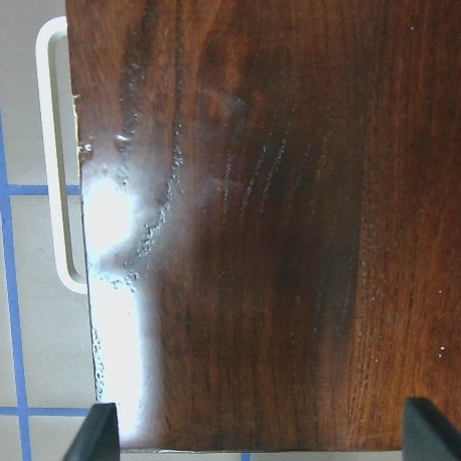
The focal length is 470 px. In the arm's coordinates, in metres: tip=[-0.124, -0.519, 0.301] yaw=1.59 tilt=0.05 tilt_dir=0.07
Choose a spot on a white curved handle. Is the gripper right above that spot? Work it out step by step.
White curved handle: pixel (53, 29)
Where the gripper would land: (244, 318)
Offset right in the image: about -0.107 m
Offset up in the image: about 0.163 m
Image right, in the arm's axes = (cos(yaw), sin(yaw)) = (cos(1.59), sin(1.59)) = (-0.019, 1.000)
Image up, in the arm's axes = (-sin(yaw), cos(yaw)) = (-1.000, -0.019)
Move = offset right * image right + offset up * image up = -0.107 * (-0.019, 1.000) + 0.163 * (-1.000, -0.019) = (-0.161, -0.110) m
Target = tip + move = (-0.124, -0.519) + (-0.161, -0.110) = (-0.285, -0.629) m
Distance to move = sqrt((-0.161)^2 + (-0.110)^2) = 0.195 m
Lined up (within 0.02 m)? 0.195 >= 0.02, so no
